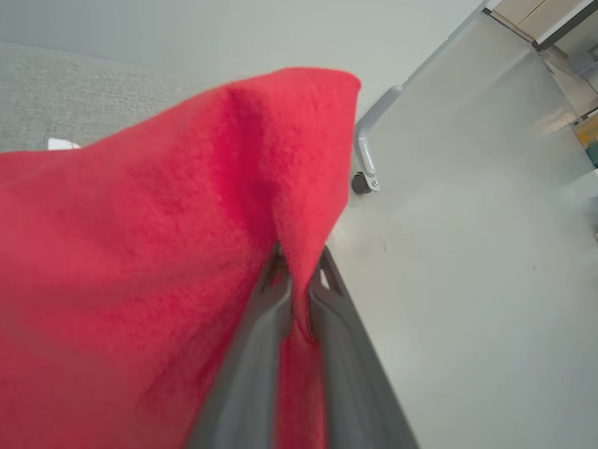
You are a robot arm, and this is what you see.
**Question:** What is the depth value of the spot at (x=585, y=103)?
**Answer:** I'd estimate 114.7 inches.

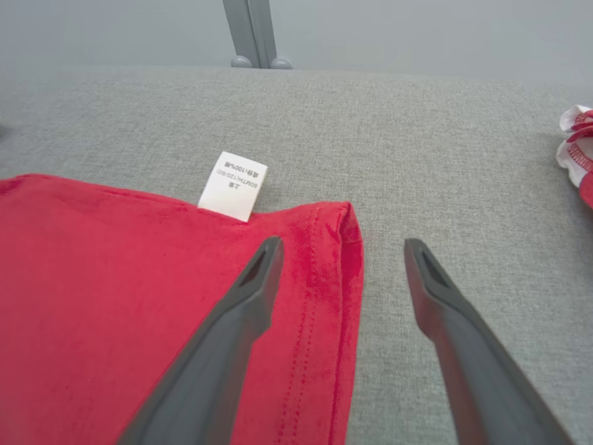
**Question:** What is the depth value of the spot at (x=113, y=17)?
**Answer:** I'd estimate 21.9 inches.

